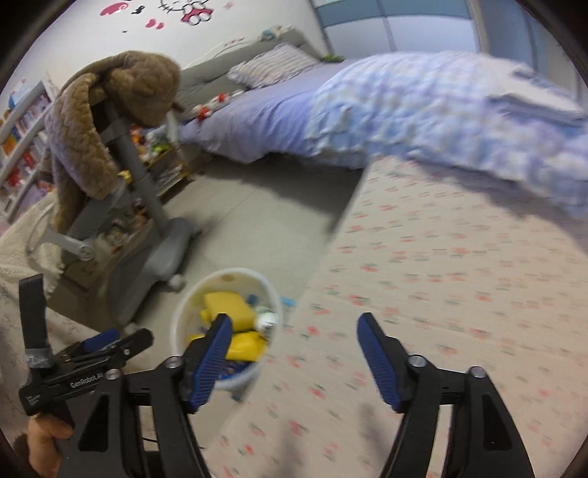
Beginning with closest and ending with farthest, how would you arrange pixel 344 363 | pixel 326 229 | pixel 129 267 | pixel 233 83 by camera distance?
pixel 344 363 < pixel 326 229 < pixel 129 267 < pixel 233 83

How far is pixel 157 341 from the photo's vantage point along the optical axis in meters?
0.70

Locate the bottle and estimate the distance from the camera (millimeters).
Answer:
(266, 320), 309 millimeters

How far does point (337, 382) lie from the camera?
0.665ft

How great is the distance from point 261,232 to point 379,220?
61.2 cm

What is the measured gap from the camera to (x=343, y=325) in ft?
0.79

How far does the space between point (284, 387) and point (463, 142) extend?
0.43m

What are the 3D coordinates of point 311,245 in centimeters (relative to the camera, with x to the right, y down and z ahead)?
(5.1, -4.3, 74.6)

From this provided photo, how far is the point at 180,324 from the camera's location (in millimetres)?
323

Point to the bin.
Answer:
(176, 324)

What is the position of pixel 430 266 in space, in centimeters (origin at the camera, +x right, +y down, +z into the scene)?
(16.5, 1.0, 24.3)

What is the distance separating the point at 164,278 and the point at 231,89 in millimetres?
1342

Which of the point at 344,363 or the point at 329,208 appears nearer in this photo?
the point at 344,363

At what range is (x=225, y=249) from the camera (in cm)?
87.6

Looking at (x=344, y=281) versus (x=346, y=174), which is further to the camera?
(x=346, y=174)

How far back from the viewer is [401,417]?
6.29 inches

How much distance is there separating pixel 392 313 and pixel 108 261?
175.7 centimetres

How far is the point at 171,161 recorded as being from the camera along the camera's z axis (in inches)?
55.10

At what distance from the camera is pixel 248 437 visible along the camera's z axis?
18.6cm
